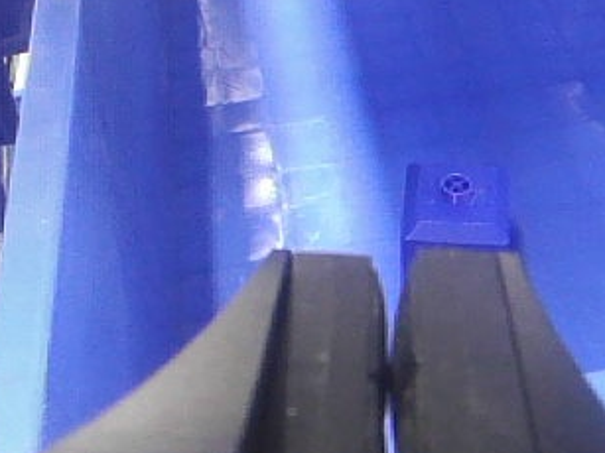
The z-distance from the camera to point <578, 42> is 22.7 inches.
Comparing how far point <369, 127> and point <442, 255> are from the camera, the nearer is point <442, 255>.
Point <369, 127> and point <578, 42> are 5.7 inches apart.
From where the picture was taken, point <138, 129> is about 18.0 inches away.
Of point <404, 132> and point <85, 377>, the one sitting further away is point <404, 132>.
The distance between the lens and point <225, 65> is 23.5 inches.
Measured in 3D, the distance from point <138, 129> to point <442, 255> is 14.0 inches.
